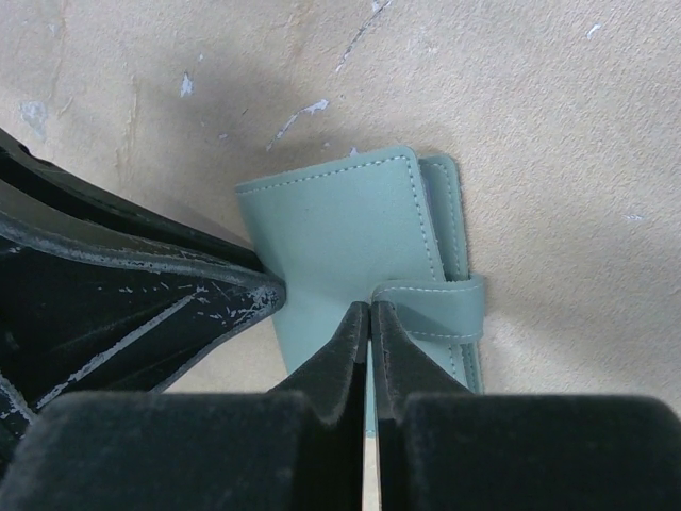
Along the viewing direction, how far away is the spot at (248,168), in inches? 7.1 in.
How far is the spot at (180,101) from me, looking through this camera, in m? 0.181 m.
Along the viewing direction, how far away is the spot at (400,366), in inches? 3.5 in.
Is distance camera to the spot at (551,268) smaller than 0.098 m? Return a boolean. False
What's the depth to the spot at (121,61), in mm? 186 mm.
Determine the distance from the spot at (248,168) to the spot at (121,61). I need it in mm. 65 mm.
